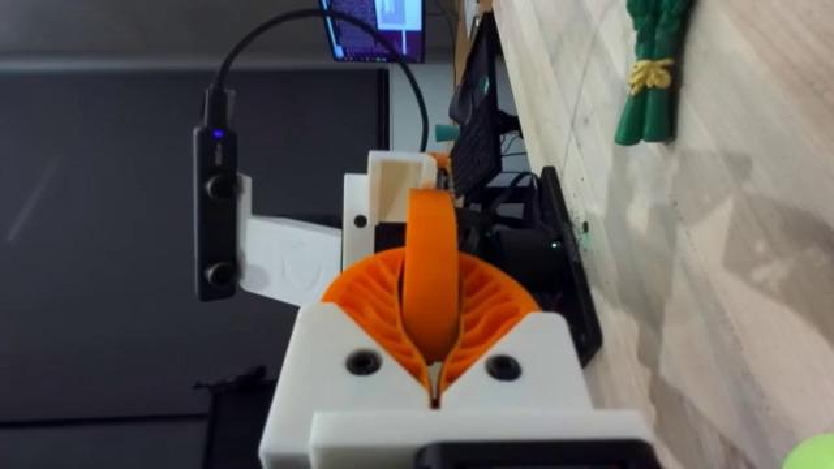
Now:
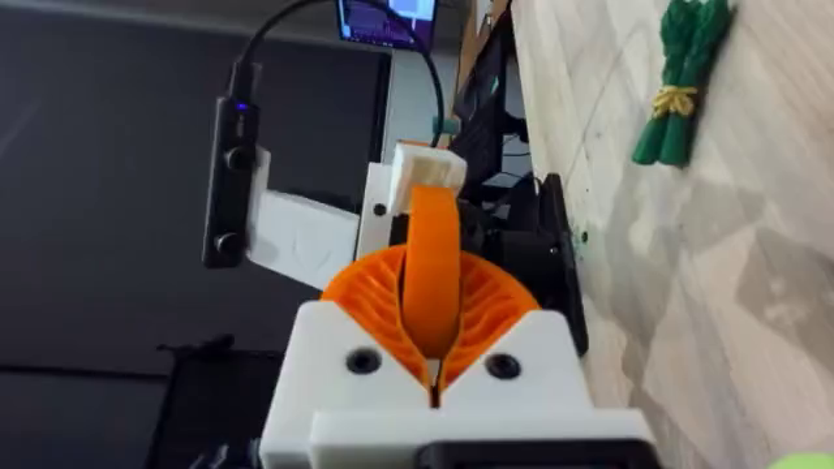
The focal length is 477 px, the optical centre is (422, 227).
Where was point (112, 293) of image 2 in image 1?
[143, 336]
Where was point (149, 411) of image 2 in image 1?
[190, 448]
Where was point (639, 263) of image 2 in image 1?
[640, 247]
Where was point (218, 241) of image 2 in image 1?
[208, 273]
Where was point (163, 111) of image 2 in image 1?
[172, 153]
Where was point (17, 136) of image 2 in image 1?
[38, 194]
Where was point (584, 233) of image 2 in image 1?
[584, 223]
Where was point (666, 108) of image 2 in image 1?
[643, 84]
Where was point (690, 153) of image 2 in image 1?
[674, 126]
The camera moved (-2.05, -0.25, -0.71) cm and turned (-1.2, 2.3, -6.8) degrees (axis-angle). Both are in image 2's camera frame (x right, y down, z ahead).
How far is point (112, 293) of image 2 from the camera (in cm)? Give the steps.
Match in image 1: (143, 336)
Lens distortion: small
Corrected for the turn = (143, 336) rotated by (1.2, -2.3, 6.8) degrees = (107, 293)
Shift in x = 107 − 112 = -5 px, too small to triangulate
Depth by eye ≈ 221.9 cm
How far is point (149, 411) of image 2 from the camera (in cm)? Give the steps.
Match in image 1: (190, 448)
Lens distortion: small
Corrected for the turn = (190, 448) rotated by (1.2, -2.3, 6.8) degrees = (144, 410)
Shift in x = 144 − 149 = -5 px, too small to triangulate
Depth by eye ≈ 217.3 cm
